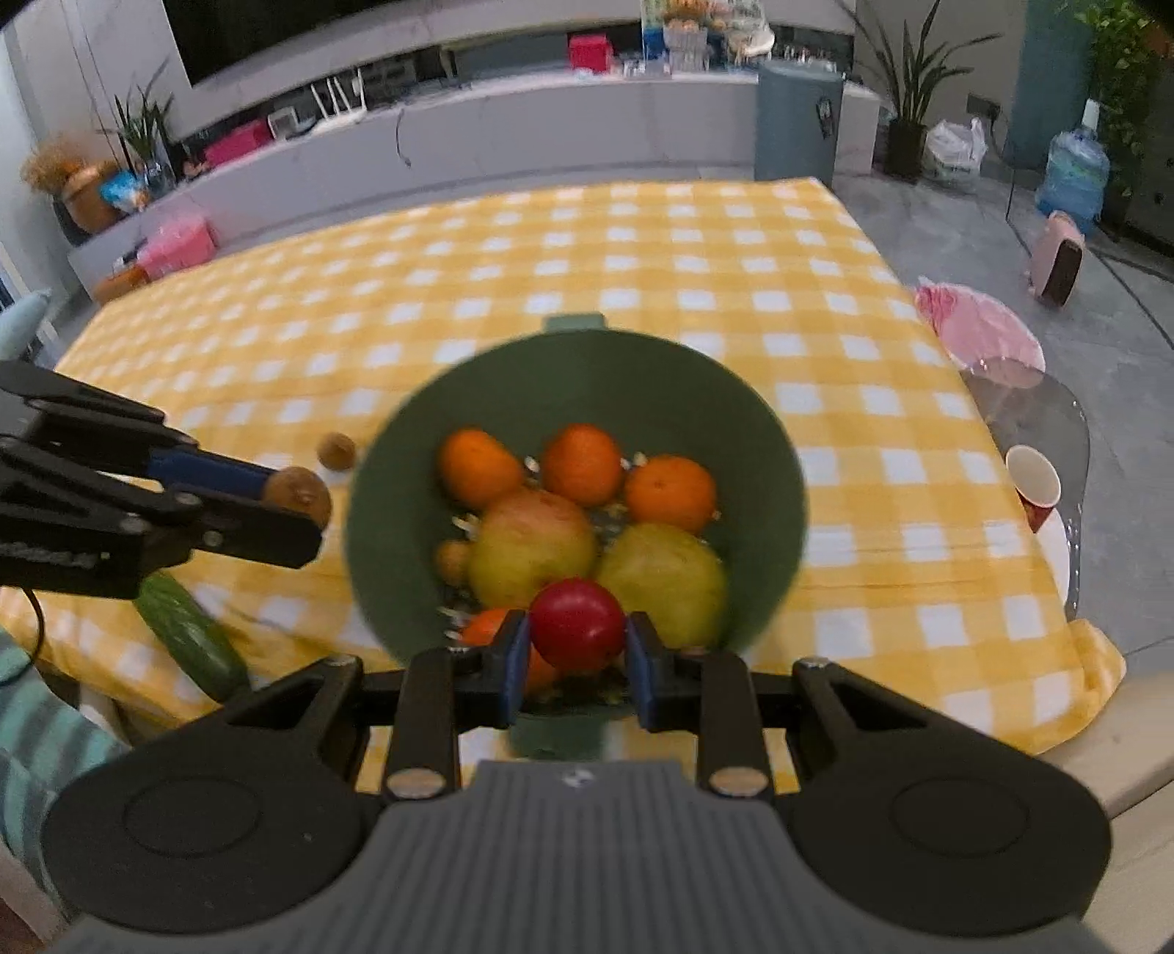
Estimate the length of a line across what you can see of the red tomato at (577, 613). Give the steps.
True span ≈ 2.5 cm
Edges: (577, 579), (577, 674)
Span in pixels = 674 - 579 = 95 px
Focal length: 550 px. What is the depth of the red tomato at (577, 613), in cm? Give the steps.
Depth = focal length · true span / span in pixels = 550 · 2.5 / 95 = 14.5 cm
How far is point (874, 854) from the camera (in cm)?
3.9
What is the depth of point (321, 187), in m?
1.576
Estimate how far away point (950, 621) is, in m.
0.242
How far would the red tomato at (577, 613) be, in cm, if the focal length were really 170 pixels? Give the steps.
Depth = focal length · true span / span in pixels = 170 · 2.5 / 95 = 4.5 cm
